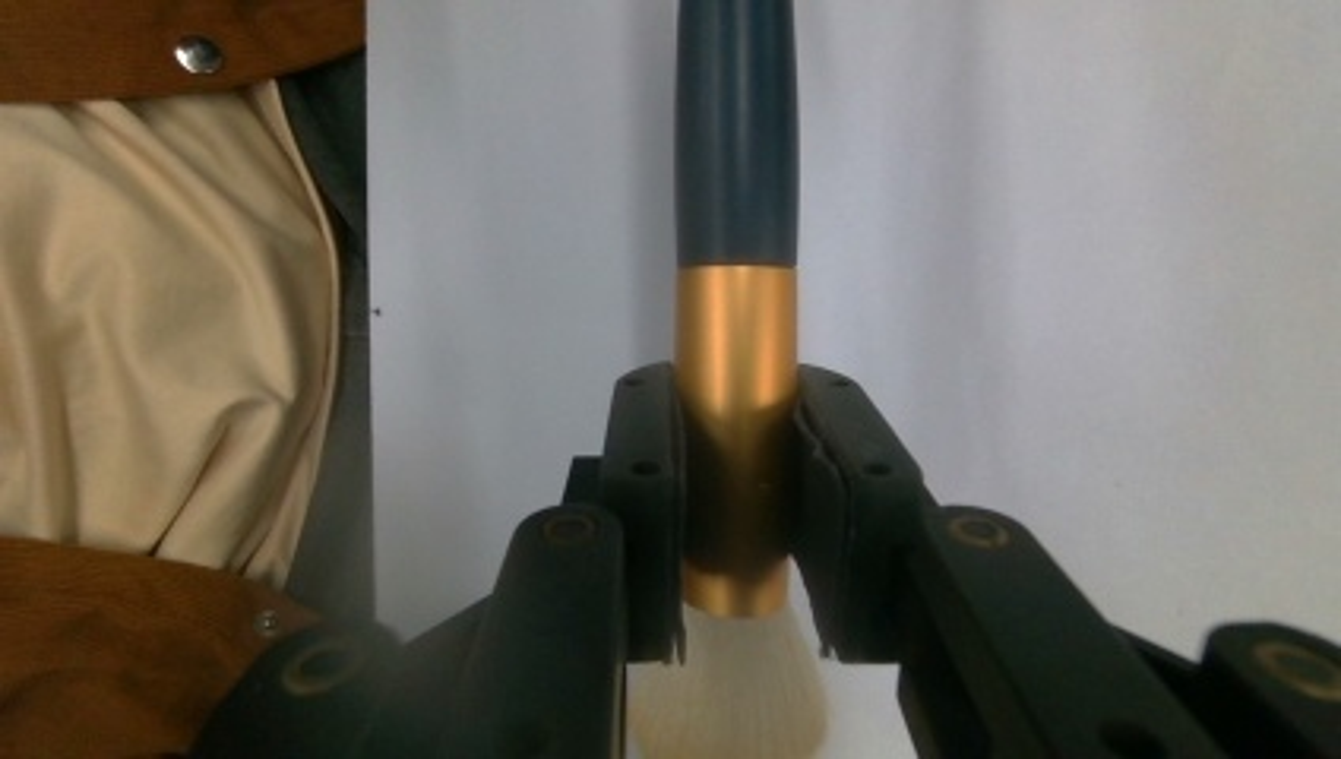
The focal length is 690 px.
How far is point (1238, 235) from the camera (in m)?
0.15
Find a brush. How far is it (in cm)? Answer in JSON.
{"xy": [732, 703], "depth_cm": 16.1}
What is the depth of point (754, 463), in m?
0.08
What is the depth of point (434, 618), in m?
0.18
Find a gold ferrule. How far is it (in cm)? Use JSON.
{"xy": [732, 298], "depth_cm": 8.1}
